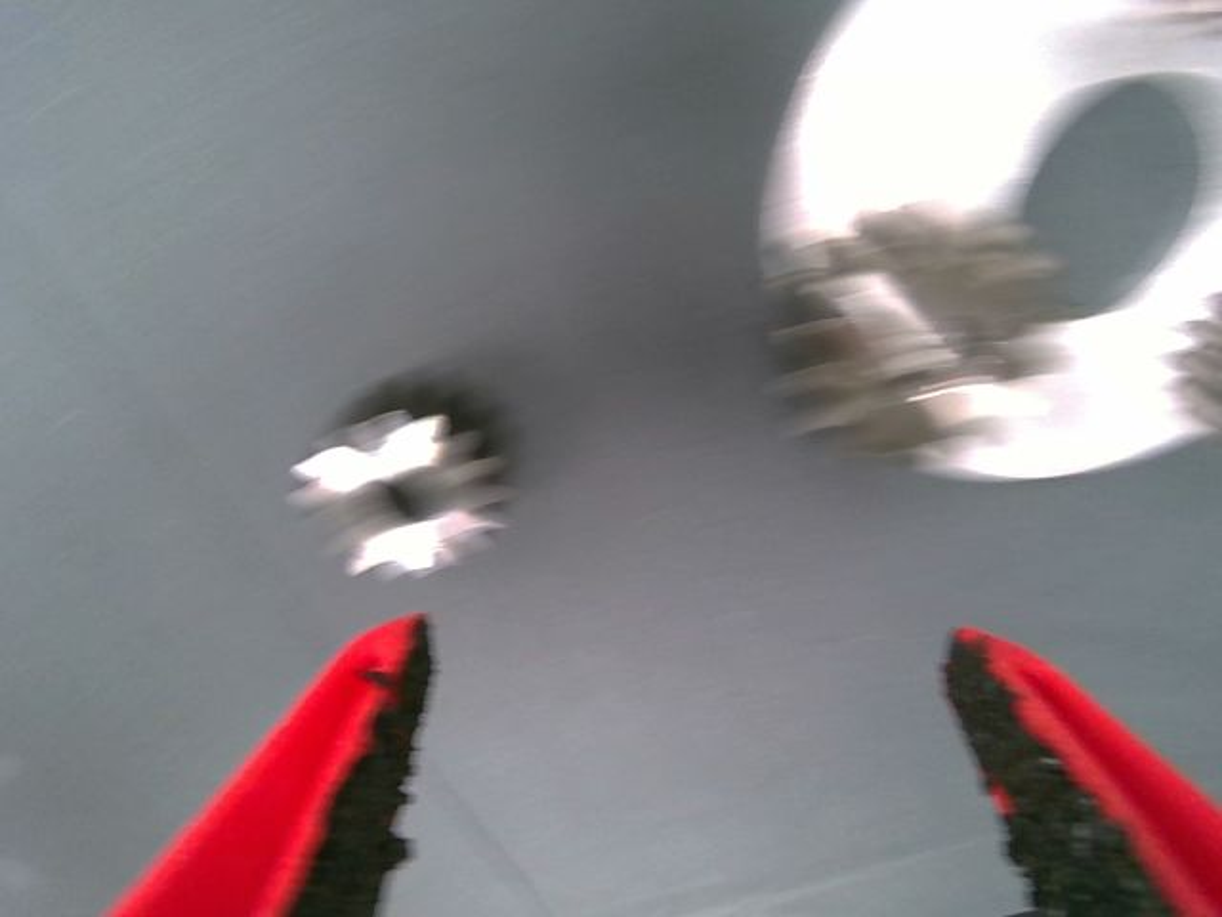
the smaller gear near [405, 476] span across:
4.7 cm
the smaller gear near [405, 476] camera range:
16.8 cm
